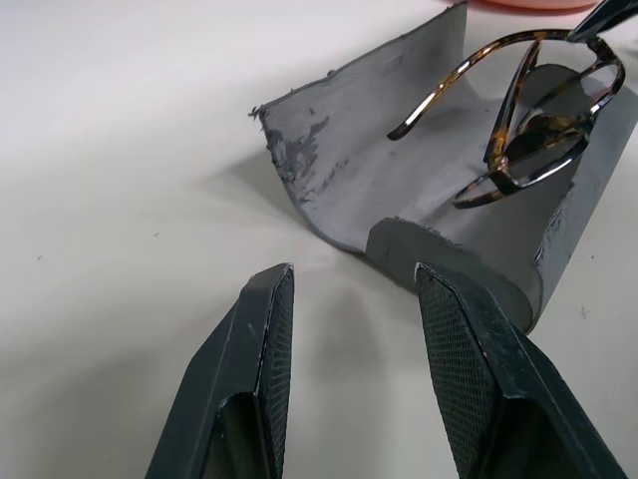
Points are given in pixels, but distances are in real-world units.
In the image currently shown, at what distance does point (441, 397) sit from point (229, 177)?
11.6cm

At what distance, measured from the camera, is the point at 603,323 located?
0.386 feet

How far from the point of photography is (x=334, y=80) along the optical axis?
151mm

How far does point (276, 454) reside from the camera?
7.1cm

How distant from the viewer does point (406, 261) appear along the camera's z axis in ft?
0.421

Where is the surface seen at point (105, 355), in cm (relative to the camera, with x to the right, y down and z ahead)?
(-6.2, 3.3, 11.2)

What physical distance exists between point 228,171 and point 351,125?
0.182ft

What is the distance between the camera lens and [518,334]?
2.67 inches

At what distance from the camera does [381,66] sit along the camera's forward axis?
6.51 inches

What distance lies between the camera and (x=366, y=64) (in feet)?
0.522

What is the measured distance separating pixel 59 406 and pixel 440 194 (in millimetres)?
156

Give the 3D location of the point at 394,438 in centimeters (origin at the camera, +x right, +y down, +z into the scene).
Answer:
(1.8, 4.9, 9.7)

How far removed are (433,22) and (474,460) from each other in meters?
0.180

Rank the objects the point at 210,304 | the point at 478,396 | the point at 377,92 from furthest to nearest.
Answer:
the point at 377,92 → the point at 210,304 → the point at 478,396

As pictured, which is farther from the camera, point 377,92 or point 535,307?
point 377,92

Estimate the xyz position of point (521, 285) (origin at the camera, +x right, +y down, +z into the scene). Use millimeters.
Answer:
(58, 13, 112)

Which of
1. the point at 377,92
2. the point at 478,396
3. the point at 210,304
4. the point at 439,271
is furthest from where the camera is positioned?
the point at 377,92

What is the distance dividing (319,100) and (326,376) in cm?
10.0

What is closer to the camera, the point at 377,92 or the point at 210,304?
the point at 210,304

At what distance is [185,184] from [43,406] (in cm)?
9.1

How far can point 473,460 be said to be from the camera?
2.69 inches

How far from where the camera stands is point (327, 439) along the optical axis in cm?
9.7

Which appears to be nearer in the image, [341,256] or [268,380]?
[268,380]
